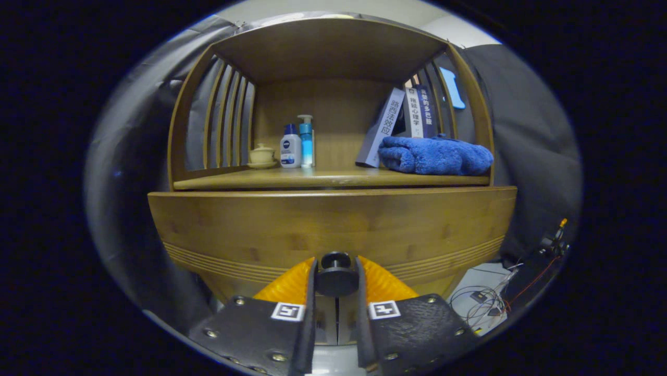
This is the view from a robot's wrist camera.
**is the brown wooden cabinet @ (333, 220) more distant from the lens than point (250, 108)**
no

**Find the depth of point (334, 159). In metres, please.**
It's 0.533 m away.

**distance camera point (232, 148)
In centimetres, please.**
It's roughly 39.5 cm from the lens.

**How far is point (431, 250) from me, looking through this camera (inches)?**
It's 6.4 in away.

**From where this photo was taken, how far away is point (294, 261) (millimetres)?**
156 mm or so.

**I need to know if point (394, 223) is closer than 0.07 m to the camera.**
no

